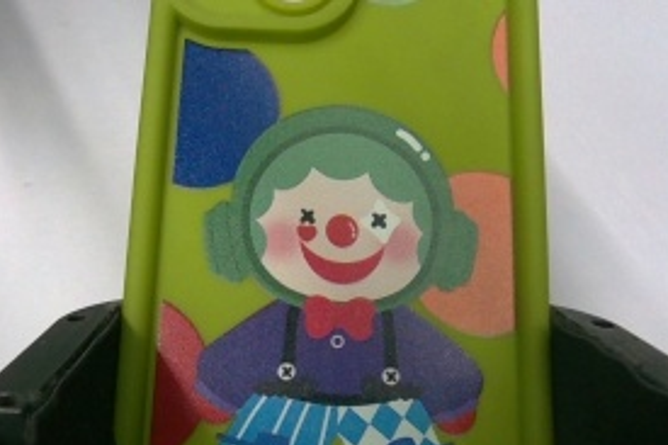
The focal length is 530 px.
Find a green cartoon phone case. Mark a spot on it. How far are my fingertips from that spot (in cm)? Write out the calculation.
Where the fingertips would meet: pixel (318, 322), depth ≈ 11.2 cm
Green cartoon phone case: pixel (336, 431), depth ≈ 7.8 cm
Ahead = object depth − fingertip depth = 7.8 − 11.2 = -3.4 cm
Right of the fingertips ≈ 0.0 cm
Down from the fingertips ≈ 1.4 cm
Total distance = √(ahead² + right² + down²) = √((-3.4)² + 0.0² + 1.4²) = 3.7 cm
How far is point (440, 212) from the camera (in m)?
0.084
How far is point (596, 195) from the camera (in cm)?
18.9
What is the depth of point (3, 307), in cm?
18.0
